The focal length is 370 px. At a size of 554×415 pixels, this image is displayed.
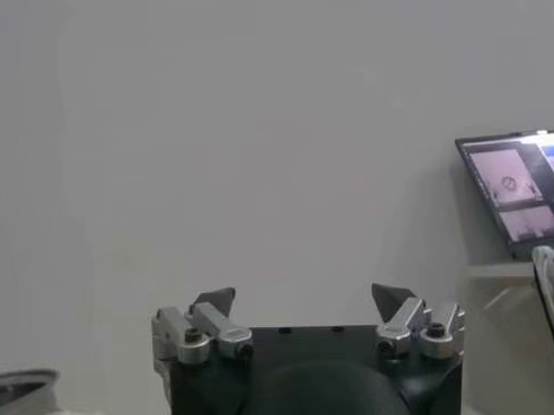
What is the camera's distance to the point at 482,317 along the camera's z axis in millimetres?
628

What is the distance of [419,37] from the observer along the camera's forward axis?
739 millimetres

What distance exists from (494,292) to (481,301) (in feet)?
0.128

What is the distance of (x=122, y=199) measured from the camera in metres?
0.637

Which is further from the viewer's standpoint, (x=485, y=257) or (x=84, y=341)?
(x=485, y=257)

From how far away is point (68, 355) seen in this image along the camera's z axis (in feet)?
1.944

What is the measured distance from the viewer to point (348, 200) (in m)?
0.665

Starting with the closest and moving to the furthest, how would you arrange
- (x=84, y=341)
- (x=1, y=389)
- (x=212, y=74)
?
1. (x=1, y=389)
2. (x=84, y=341)
3. (x=212, y=74)

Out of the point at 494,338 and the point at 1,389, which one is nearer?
the point at 1,389

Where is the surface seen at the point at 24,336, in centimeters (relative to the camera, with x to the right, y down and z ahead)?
(-39.4, 20.2, 59.1)

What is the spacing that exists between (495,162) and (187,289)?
59.6 centimetres

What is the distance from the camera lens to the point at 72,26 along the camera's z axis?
0.669m

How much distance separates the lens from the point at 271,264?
637mm

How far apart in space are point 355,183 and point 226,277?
0.933 feet

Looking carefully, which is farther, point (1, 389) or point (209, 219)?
point (209, 219)

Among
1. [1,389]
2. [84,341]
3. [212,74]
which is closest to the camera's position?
[1,389]

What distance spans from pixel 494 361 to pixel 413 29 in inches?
25.24

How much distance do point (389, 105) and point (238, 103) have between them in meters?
0.287

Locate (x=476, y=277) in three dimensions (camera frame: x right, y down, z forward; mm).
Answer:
(344, 121, 620)

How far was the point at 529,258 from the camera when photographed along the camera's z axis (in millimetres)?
572

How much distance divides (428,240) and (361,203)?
0.472 ft

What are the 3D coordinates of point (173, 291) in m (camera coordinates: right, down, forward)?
(-0.172, 0.140, 0.622)

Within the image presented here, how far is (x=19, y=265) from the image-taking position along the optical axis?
605 mm
